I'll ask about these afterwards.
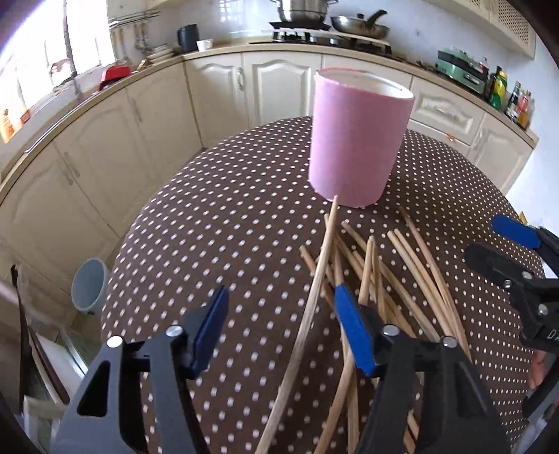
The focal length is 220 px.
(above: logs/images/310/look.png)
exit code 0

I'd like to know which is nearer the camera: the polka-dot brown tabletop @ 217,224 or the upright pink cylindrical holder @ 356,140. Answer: the upright pink cylindrical holder
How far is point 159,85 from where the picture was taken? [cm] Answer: 76.5 cm
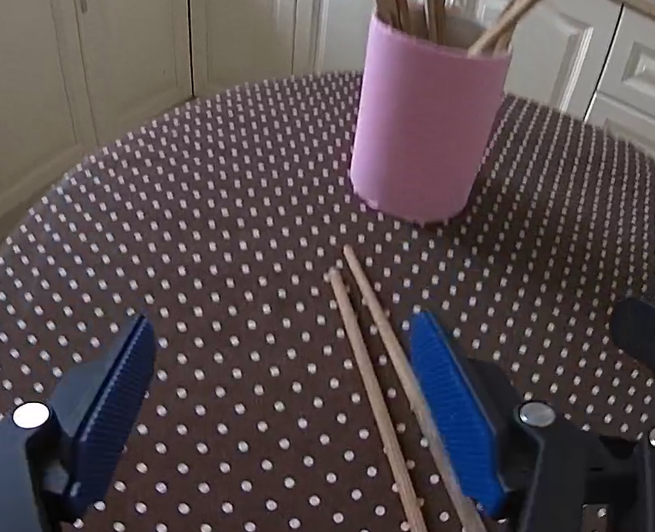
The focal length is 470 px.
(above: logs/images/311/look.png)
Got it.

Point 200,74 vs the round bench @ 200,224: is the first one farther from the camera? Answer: yes
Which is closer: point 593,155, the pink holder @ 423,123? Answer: the pink holder @ 423,123
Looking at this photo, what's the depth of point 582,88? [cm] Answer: 88.9 cm
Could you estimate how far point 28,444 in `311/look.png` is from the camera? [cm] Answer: 6.5 cm
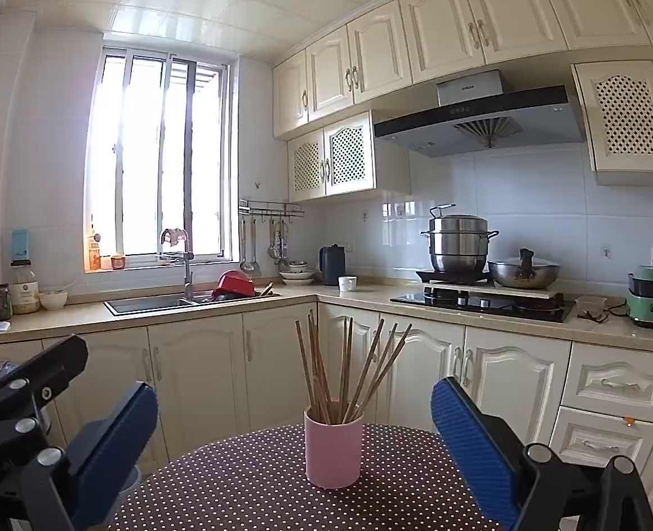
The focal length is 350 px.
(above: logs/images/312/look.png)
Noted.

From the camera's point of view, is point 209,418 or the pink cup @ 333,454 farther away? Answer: point 209,418
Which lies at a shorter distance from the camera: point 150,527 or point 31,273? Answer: point 150,527
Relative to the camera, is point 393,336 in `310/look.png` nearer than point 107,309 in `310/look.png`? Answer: yes
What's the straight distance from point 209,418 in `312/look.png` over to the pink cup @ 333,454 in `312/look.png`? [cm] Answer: 112.6 cm
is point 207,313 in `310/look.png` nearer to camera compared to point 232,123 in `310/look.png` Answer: yes
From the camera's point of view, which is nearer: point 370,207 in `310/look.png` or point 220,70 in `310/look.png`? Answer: point 370,207 in `310/look.png`
